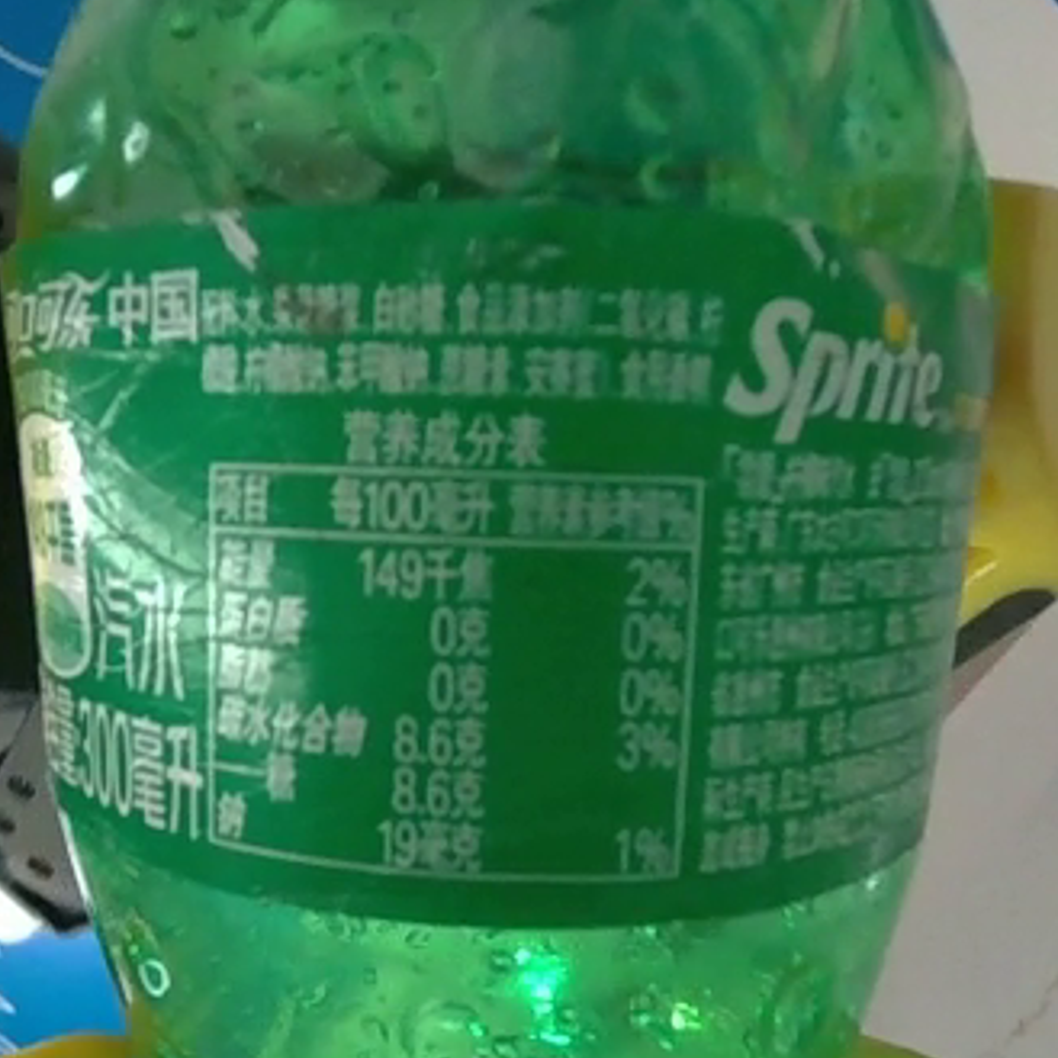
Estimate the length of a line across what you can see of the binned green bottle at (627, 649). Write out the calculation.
Physical size ≈ 5.6 cm
Opposite edges: (43, 649), (950, 649)
Size in the image = 950 − 43 = 907 px
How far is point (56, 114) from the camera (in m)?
0.075
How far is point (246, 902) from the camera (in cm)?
7.2
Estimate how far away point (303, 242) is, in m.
0.065
